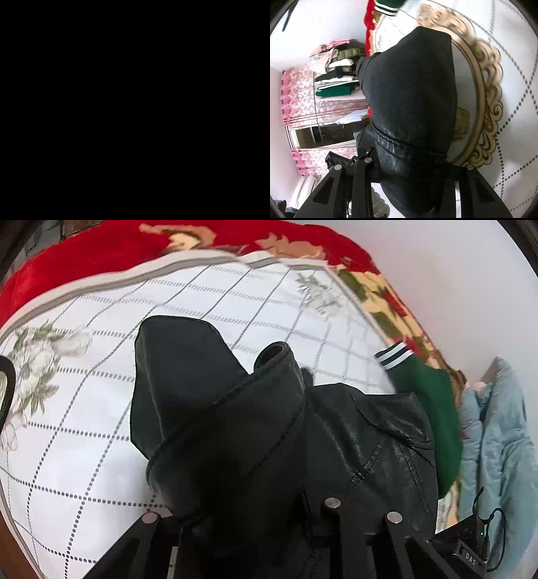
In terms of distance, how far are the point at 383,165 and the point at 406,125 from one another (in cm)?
4.3

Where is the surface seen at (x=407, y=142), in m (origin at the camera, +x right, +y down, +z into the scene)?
(0.003, 0.021, 0.076)

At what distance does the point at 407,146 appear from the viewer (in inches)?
2.91

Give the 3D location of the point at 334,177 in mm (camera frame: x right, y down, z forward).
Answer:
(-63, 58, 66)

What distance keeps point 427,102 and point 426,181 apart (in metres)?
0.065

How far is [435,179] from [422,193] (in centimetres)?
1.7

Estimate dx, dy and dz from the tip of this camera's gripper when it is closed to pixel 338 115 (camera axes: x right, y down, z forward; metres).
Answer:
(-1.561, -0.015, 1.998)

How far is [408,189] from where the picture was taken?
7.2 cm

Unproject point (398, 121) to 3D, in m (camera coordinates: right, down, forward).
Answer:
(-0.004, 0.005, 0.079)

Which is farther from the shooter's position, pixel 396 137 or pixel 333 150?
pixel 333 150

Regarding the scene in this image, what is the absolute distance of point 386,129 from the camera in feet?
0.270

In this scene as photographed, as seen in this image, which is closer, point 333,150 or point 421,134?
point 421,134

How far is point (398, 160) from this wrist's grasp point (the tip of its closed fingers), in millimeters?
53

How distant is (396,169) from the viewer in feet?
0.254

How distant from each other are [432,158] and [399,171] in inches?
1.15

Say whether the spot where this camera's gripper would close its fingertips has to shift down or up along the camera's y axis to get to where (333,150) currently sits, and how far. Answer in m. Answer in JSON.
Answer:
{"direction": "down", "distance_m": 0.924}

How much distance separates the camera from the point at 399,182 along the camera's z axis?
0.076 m

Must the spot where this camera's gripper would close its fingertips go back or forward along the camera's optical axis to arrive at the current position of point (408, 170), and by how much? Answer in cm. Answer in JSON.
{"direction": "back", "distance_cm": 5.4}

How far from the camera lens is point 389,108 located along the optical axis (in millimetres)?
81

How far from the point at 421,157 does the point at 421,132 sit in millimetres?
20

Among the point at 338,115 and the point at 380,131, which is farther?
the point at 338,115

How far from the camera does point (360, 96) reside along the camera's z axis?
1.924 metres

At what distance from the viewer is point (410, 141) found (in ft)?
0.252

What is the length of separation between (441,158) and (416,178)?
0.026 m

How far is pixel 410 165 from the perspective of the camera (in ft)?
0.244
